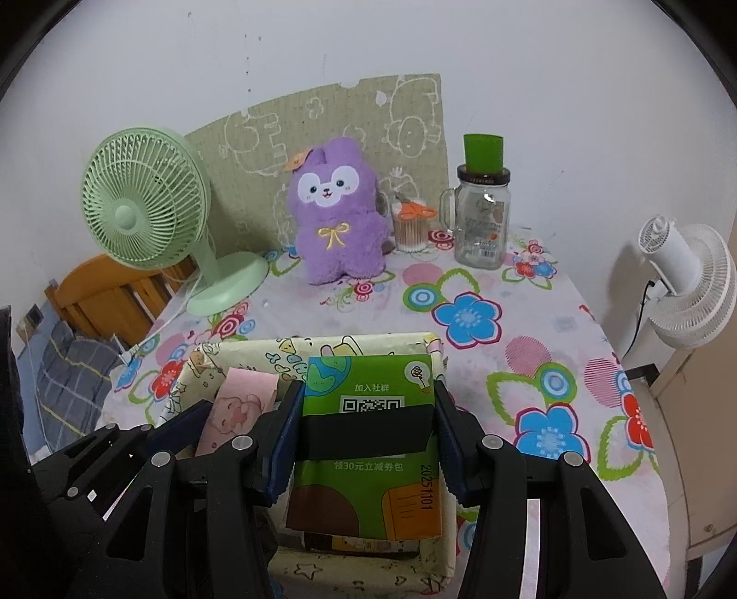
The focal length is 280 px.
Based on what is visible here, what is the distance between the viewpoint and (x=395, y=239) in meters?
0.449

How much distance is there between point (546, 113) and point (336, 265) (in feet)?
1.479

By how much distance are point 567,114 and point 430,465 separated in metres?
0.564

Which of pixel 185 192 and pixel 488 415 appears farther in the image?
pixel 185 192

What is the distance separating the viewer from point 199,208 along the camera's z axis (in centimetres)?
29.6

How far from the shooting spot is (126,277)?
556 mm

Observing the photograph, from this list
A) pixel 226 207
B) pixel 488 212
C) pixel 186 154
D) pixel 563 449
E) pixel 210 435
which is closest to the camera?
pixel 210 435

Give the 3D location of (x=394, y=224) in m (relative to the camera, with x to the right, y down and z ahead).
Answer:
(0.044, -0.142, 0.423)

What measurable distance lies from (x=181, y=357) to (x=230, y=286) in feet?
0.469

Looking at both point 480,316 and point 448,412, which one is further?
point 480,316

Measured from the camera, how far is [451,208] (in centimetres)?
40.8

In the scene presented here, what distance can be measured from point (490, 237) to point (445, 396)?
12.05 inches

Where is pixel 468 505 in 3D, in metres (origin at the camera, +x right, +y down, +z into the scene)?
(0.029, 0.054, 0.063)

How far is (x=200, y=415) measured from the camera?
0.138 metres

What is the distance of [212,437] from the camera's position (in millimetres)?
135

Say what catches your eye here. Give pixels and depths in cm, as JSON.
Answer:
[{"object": "green tissue pack", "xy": [369, 443], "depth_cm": 9.1}, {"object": "pink pack", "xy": [240, 410], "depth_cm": 14.5}]

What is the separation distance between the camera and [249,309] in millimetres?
405

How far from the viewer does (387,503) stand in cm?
7.8
